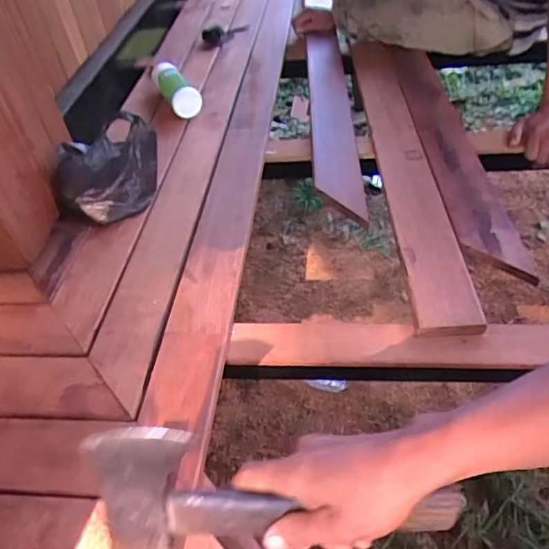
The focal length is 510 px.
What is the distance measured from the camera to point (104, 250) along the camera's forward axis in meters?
0.85

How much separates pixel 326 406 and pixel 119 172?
917 mm

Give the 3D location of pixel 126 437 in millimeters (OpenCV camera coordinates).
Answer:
(-98, 108, 338)

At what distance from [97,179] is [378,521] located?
726mm

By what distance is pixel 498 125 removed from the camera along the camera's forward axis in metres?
2.12

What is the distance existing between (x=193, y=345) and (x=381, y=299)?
112.4cm

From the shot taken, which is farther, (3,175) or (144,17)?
(144,17)

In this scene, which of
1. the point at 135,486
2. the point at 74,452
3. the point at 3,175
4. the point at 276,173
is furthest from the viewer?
the point at 276,173

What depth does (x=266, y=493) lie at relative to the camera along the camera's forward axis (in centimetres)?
37.6

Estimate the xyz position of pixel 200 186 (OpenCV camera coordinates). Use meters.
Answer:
(-0.145, -0.172, 0.993)

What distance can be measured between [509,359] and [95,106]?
0.95 meters

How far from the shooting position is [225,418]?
1482mm

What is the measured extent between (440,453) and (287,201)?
197.3cm

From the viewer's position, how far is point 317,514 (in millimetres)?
360

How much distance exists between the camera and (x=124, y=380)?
2.134ft

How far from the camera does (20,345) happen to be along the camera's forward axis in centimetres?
71.3

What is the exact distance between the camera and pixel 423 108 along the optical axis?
3.560ft

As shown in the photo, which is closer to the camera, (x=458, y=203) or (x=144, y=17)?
(x=458, y=203)

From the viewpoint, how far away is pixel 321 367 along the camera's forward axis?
2.198 feet

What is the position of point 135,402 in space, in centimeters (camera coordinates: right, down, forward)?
(-17.0, 15.8, 62.6)

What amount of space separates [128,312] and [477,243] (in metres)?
0.52

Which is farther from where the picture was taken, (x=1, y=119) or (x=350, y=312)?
(x=350, y=312)

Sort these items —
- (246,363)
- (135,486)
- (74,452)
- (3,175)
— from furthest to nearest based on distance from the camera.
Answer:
(3,175), (246,363), (74,452), (135,486)
